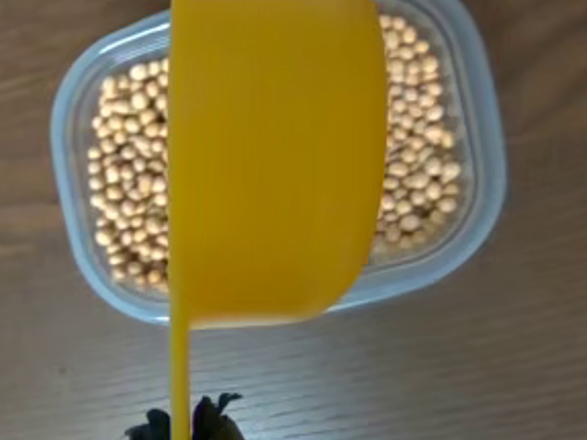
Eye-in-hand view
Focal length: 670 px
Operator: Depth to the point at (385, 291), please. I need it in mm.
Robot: 243 mm
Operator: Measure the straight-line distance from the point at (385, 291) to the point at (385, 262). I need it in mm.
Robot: 18 mm
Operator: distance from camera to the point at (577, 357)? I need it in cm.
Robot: 31.0 cm
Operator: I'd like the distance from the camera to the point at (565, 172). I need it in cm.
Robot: 30.7 cm
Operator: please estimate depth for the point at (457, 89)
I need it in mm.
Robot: 245 mm
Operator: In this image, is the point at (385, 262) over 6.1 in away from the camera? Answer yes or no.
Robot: yes
